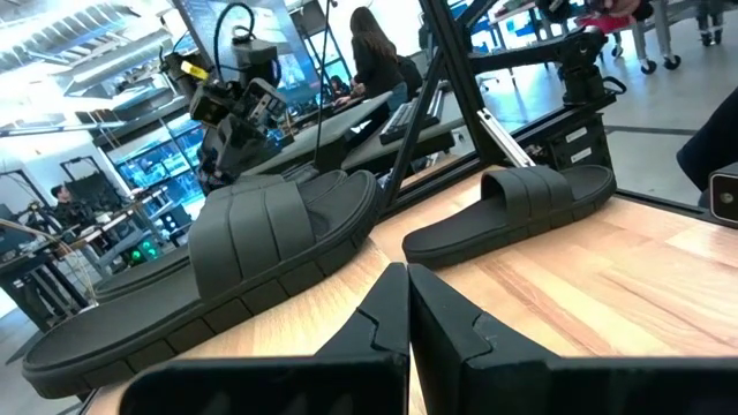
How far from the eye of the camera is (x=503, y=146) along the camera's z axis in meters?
0.65

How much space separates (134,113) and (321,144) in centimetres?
512.5

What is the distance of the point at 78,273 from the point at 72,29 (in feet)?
8.39

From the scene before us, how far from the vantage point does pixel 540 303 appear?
346mm

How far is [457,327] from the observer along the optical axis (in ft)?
0.22

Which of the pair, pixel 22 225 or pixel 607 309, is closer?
pixel 607 309

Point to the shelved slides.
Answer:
[231, 259]

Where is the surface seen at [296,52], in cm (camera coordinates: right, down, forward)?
(-30.6, -64.4, 150.9)

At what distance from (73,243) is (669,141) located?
17.274 ft

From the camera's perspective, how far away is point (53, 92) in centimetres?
464.4

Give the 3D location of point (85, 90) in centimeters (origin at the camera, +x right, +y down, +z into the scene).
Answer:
(-372.5, -157.1, 480.1)

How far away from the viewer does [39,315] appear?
3517 millimetres

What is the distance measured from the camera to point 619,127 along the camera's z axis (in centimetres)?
287.0

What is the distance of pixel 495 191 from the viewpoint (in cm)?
49.3

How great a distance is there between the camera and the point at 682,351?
251 mm

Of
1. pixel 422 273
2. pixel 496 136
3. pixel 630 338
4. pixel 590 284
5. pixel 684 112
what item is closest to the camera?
pixel 422 273

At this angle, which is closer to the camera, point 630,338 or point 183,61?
point 630,338

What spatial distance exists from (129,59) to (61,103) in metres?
0.99
